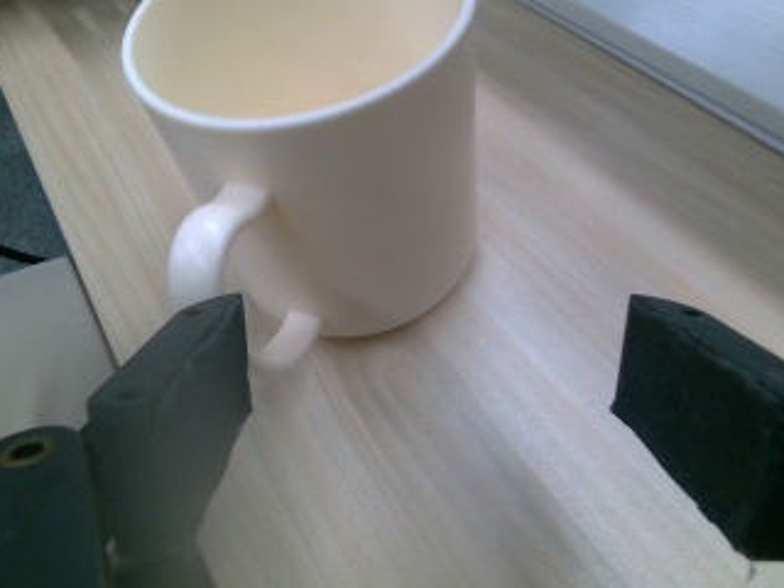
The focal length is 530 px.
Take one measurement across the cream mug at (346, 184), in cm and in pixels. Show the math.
True size ≈ 7.4 cm
Opposite edges: (189, 184), (474, 184)
Size in pixels = 474 − 189 = 285 px
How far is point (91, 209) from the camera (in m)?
0.224
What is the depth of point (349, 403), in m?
0.166
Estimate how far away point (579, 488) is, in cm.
14.5
